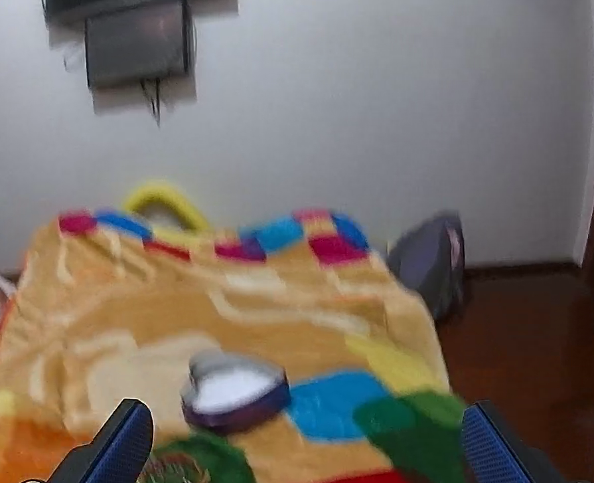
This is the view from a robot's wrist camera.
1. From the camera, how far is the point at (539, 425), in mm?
Estimated at 976 millimeters.
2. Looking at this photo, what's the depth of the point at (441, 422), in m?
Its depth is about 0.335 meters.
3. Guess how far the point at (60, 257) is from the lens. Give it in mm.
It's 744 millimeters away.
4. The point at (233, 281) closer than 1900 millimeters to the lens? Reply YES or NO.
YES
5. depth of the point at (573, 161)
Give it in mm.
Around 1702 millimeters.
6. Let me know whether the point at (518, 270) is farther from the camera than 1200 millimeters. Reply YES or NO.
YES
